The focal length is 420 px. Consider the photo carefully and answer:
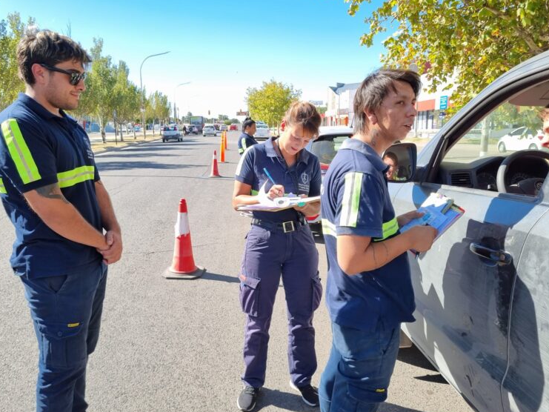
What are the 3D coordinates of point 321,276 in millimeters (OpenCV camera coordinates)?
(561, 842, 5070)

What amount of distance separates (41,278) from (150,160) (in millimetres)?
19892

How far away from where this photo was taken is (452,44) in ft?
19.4

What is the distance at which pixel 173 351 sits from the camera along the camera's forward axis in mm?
3248

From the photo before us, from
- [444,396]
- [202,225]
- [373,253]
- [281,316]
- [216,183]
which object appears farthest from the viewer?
[216,183]

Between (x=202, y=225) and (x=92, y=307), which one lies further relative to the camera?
(x=202, y=225)

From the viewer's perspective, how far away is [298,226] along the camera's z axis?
2674 millimetres

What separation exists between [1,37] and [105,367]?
22.5 metres

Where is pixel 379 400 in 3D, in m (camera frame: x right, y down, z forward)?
(0.45, 0.83, 1.79)

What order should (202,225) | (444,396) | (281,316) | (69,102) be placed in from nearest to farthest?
(69,102) < (444,396) < (281,316) < (202,225)

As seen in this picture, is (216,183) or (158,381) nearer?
(158,381)

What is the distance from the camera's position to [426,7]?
5.81 metres

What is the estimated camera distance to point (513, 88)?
198cm

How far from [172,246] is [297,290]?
3791mm

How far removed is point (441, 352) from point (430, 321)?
0.16m

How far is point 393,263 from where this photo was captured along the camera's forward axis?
176 cm

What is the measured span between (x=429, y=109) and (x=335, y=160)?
3925cm

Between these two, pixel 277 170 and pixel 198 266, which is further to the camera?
pixel 198 266

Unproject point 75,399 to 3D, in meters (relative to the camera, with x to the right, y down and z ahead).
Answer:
(-1.08, 1.05, 2.29)

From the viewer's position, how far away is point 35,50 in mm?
1839

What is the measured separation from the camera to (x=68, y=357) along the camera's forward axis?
1.94m

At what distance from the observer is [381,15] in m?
7.06

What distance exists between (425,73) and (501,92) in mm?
5651
